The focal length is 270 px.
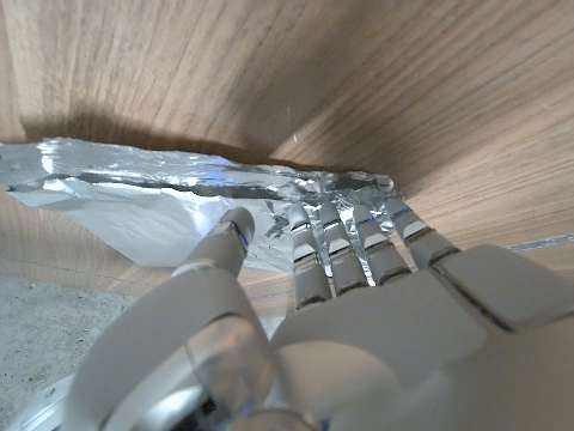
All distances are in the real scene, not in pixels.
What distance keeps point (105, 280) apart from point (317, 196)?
732mm

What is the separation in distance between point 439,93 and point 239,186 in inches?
4.94

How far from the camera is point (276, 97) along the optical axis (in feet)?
0.465

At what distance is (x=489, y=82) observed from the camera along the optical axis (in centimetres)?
11.2

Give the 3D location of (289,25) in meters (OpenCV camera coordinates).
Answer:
(0.002, -0.071, 0.111)

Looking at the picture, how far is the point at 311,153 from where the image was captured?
171 mm

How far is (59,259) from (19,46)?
20.92 inches

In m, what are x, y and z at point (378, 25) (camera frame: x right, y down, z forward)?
(0.037, -0.069, 0.104)

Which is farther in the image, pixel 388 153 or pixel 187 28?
pixel 388 153

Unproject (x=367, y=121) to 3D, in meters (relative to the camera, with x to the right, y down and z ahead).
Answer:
(0.045, -0.048, 0.144)

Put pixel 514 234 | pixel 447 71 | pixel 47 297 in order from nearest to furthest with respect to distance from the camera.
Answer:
1. pixel 447 71
2. pixel 514 234
3. pixel 47 297

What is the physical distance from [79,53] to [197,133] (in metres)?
0.060

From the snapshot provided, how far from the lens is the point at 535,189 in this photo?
0.551 feet

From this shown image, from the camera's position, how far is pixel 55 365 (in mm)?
788

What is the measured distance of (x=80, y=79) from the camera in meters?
0.156

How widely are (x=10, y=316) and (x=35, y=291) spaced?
69mm

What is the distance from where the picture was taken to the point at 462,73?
0.112 meters

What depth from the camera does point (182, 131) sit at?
176mm

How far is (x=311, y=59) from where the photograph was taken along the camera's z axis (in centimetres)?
12.1

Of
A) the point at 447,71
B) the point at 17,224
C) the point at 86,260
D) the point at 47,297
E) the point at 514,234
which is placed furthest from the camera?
the point at 47,297

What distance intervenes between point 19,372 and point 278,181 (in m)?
0.957

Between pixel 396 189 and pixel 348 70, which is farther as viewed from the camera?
pixel 396 189
